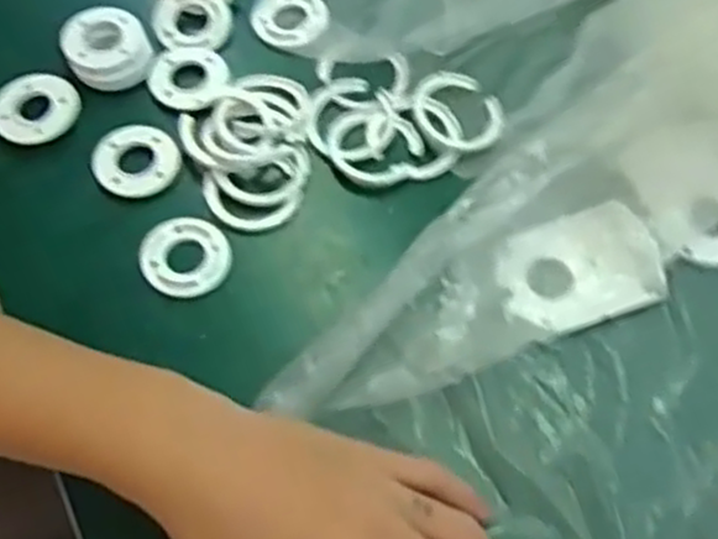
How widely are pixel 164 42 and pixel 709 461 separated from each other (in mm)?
366

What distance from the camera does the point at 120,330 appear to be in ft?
1.412

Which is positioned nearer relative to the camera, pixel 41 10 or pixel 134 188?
pixel 134 188

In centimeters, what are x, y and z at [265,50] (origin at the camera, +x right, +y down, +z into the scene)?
(-5.6, -13.1, 52.1)

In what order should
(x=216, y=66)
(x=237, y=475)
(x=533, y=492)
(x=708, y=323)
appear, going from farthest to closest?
(x=216, y=66) > (x=708, y=323) > (x=533, y=492) > (x=237, y=475)

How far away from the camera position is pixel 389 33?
510 millimetres

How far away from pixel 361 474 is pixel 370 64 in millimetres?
257

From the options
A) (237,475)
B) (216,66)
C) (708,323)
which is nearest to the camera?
(237,475)

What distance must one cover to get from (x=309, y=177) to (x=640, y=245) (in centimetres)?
17.5

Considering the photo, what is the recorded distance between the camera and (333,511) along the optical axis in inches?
12.99

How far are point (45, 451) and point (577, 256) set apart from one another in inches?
10.70

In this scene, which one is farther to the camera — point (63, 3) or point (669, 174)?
point (63, 3)

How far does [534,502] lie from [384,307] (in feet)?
0.368

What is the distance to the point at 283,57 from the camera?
520 mm

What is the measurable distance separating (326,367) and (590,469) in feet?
0.424

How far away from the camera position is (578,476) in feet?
1.330

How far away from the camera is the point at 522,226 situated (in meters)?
0.462

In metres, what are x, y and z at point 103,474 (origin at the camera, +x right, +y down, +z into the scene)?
(-0.100, 0.080, 0.340)

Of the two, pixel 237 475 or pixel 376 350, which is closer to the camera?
pixel 237 475

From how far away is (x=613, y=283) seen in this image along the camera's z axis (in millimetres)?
445

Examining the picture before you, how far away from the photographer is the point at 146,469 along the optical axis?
13.03 inches

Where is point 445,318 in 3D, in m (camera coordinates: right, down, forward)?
(0.042, 0.024, 0.425)

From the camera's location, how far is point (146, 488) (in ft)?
1.094
